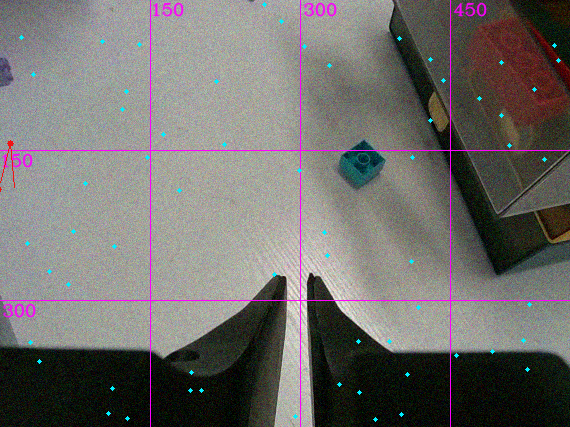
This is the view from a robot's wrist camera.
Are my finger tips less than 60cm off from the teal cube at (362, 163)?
Yes
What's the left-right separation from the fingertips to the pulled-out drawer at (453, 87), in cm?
8.7cm right
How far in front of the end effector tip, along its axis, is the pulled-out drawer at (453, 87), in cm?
13.3cm
